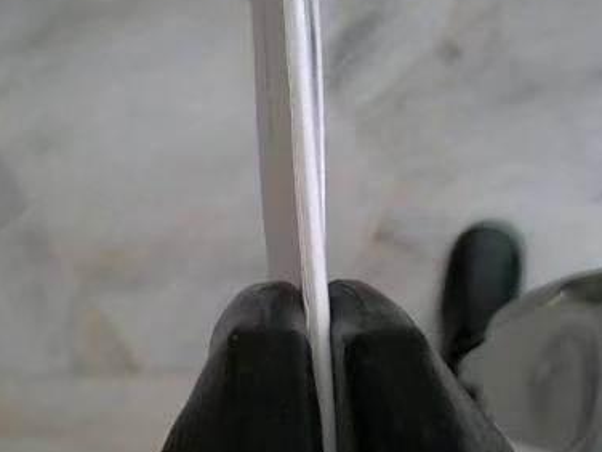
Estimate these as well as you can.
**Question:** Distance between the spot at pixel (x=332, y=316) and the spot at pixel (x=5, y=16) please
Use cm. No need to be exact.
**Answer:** ~83 cm.

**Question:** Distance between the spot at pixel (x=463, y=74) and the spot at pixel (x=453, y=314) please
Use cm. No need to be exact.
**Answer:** ~24 cm.

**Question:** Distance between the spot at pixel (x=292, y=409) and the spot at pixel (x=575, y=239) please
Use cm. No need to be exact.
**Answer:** ~62 cm.

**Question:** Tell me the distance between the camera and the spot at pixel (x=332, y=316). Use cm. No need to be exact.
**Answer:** ~8 cm.

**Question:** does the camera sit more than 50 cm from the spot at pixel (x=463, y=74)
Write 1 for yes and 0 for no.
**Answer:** 1

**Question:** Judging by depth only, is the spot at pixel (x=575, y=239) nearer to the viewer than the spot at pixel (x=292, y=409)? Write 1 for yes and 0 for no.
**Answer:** 0

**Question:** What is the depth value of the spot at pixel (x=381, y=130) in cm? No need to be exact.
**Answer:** ~66 cm.

